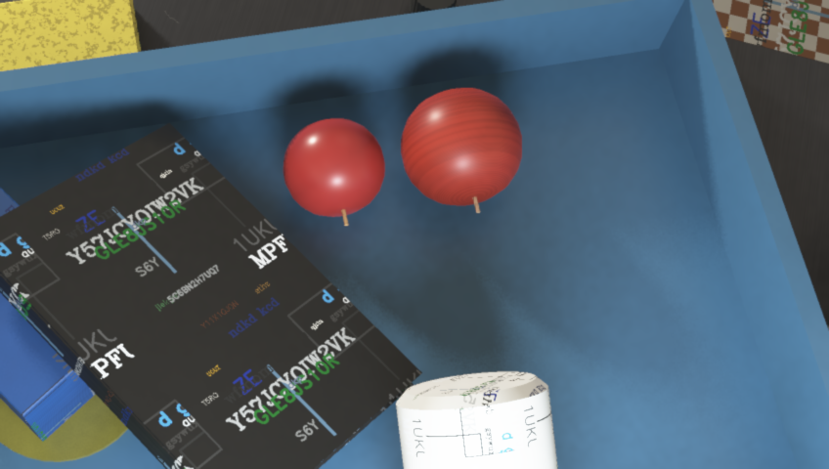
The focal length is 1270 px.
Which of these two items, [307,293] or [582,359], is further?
[582,359]

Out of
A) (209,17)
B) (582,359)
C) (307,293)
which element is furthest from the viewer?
(209,17)

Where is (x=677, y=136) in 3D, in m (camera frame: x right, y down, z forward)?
(0.182, -0.068, 0.872)

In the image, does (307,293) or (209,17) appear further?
(209,17)

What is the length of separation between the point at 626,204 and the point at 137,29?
1.141 feet

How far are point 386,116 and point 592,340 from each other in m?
0.204

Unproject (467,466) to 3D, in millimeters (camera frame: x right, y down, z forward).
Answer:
(28, 120, 653)

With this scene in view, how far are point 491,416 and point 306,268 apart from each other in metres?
0.168

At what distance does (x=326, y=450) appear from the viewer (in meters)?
0.695

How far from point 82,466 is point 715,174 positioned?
443 mm

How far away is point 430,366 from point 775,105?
31.7 cm

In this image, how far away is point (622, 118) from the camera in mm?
873

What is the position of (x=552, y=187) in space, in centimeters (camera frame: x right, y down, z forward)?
(9.3, -3.2, 84.9)

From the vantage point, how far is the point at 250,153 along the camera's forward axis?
837 millimetres

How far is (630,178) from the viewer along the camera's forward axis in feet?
2.810

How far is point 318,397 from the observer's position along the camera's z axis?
71.3 centimetres

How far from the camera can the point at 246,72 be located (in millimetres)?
802

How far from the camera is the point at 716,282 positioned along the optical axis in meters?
0.833

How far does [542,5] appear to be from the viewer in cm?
81.7

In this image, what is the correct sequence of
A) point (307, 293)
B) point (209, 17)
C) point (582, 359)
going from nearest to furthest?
point (307, 293) → point (582, 359) → point (209, 17)

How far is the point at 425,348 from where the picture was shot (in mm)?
798

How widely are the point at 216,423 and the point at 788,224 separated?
36.4 centimetres
